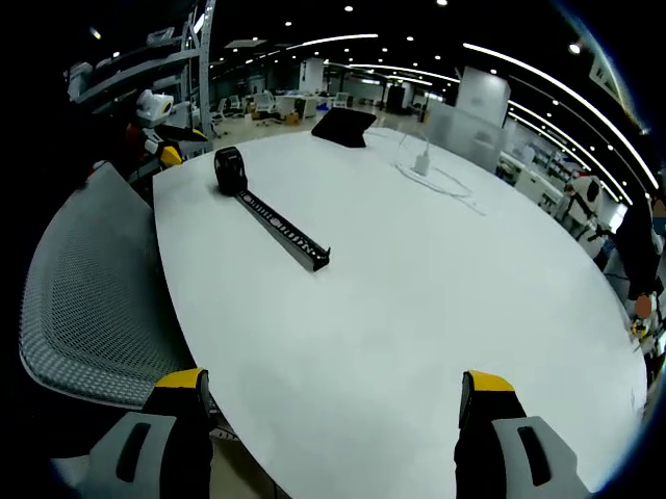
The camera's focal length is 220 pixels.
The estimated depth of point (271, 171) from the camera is 42 centimeters.
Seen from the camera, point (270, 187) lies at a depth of 37 centimeters.
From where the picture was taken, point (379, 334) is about 20 centimeters away.
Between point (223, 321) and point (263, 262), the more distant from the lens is point (263, 262).
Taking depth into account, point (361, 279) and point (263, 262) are 11 centimeters apart.
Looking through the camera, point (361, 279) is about 24 centimeters away.
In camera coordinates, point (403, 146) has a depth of 66 centimeters.
